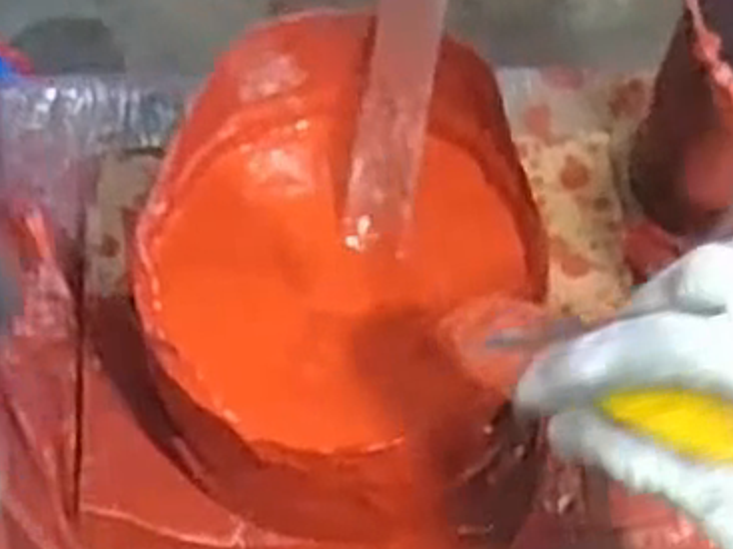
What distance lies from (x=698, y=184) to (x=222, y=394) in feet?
0.791

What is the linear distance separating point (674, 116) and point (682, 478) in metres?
0.283

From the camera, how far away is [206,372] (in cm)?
52.6

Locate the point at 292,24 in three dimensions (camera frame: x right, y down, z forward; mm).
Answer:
(-28, -96, 558)

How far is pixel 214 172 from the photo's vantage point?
1.885ft

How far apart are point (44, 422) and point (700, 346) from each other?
322 millimetres

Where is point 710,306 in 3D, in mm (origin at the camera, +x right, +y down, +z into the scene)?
(94, 9, 385)

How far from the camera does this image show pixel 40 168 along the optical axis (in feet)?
2.211

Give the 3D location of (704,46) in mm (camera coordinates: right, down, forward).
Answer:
(138, -93, 583)

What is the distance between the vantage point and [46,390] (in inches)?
24.05

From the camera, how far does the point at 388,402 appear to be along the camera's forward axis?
52.8 cm

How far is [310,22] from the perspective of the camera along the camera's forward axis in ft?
1.837

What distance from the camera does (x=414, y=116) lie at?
0.555 metres

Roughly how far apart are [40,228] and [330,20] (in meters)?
0.175

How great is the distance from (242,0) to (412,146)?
1.708ft

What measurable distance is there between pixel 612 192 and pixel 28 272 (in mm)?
272

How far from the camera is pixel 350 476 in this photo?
52.4cm

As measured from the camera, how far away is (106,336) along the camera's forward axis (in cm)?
62.8
